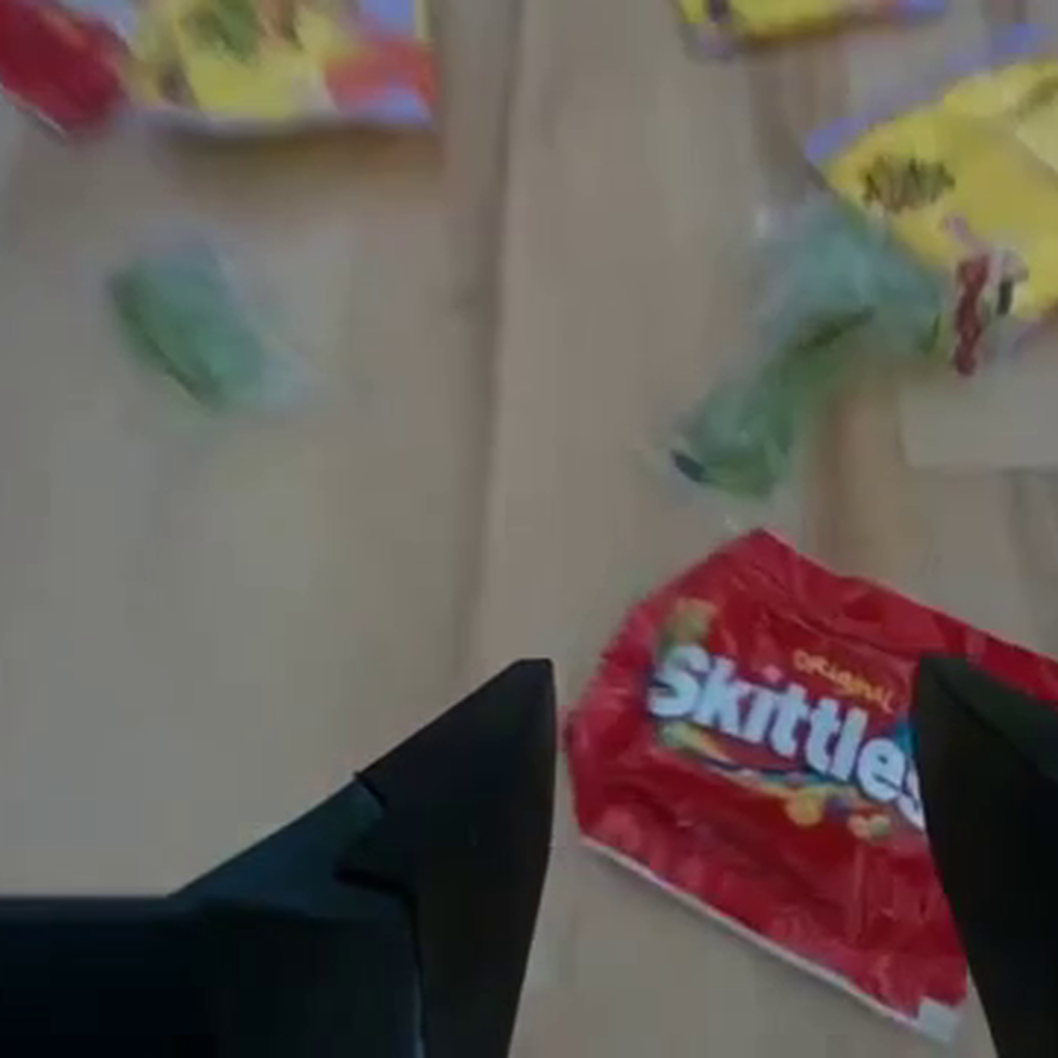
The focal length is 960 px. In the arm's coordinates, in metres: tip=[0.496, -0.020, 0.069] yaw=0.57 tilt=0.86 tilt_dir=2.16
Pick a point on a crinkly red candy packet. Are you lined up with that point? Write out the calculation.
Crinkly red candy packet: at (742, 747)
Where the gripper would land if lowered vertically: (692, 830)
Error right in the picture ≈ 0.010 m
Error up in the picture ≈ 0.015 m
Picture right, in the arm's axes = (cos(yaw), sin(yaw)) = (cos(0.57), sin(0.57)) = (0.842, 0.540)
Picture up, in the arm's axes = (-sin(yaw), cos(yaw)) = (-0.540, 0.842)
Move = error right × picture right + error up × picture up = 0.010 × (0.842, 0.540) + 0.015 × (-0.540, 0.842) = (0.000, 0.018) m
Goal = tip + move = (0.496, -0.020) + (0.000, 0.018) = (0.496, -0.002) m
Distance to move = √(0.000² + 0.018²) = 0.018 m
Lined up (within 0.02 m)? 0.018 < 0.02, so yes
